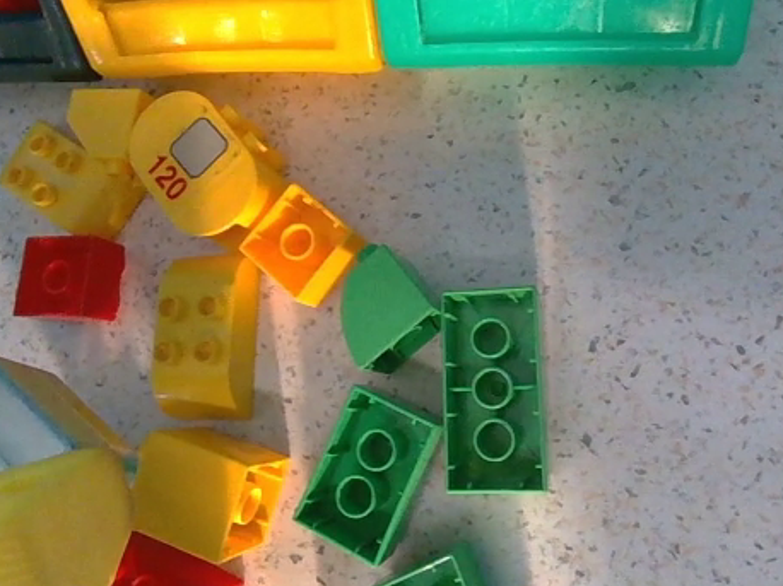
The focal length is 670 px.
Horizontally speaking, is the yellow brick located at (209, 296) between the red lego located at (72, 272) and the right edge of the image?
1: no
2: yes
2
If the image were rotated 180 degrees in its own plane, which side of the yellow brick located at (209, 296) would the green brick located at (493, 412) be on, left or right?
1: left
2: right
1
Would pushing the red lego located at (72, 272) toward the gripper mean moving it leftward in the camera's view?
1: yes
2: no
2
If a loop walks image rows from top to bottom, which of the red lego located at (72, 272) or the green brick located at (493, 412) does it hit last?
1: the red lego
2: the green brick
2
